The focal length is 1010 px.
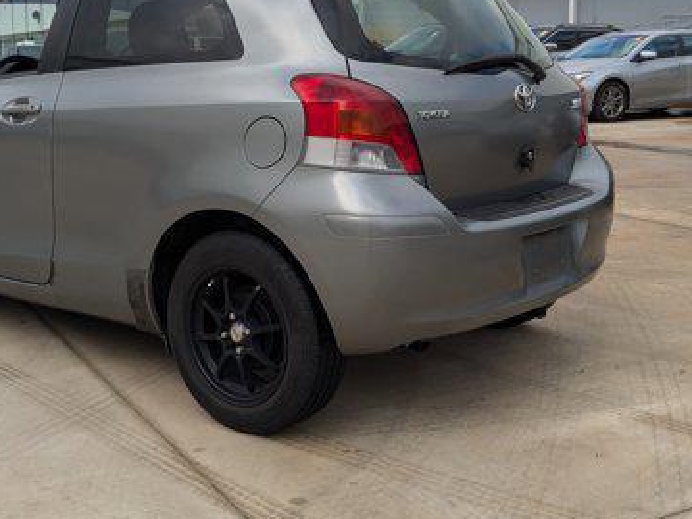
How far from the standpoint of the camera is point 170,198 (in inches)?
136

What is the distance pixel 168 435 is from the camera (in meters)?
3.50

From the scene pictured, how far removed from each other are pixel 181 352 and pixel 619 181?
6.67 m

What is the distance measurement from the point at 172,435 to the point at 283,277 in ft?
2.43

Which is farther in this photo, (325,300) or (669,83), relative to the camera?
(669,83)

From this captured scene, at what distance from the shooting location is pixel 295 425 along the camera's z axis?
11.5 feet

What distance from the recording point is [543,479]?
3188mm

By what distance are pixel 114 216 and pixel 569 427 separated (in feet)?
5.86

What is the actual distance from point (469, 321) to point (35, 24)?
7.23 feet

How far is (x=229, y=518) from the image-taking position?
9.63 ft

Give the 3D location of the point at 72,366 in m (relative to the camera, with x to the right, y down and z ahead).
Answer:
(-1.13, 0.44, 4.17)

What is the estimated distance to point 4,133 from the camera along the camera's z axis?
159 inches

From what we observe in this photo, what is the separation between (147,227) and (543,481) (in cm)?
157

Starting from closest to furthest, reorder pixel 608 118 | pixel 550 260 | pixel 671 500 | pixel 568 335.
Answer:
pixel 671 500 < pixel 550 260 < pixel 568 335 < pixel 608 118

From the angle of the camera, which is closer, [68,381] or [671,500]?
[671,500]

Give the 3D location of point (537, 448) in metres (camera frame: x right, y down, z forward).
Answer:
(0.63, 0.62, 3.42)

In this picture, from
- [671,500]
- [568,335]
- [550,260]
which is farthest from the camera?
[568,335]

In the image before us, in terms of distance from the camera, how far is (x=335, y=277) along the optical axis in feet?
10.2

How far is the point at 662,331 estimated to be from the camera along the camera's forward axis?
4.71 meters

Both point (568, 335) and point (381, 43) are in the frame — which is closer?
point (381, 43)

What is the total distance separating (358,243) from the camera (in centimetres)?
308

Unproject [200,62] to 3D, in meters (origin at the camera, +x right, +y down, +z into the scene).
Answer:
(-0.51, -0.69, 3.47)

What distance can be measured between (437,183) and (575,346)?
4.95 ft
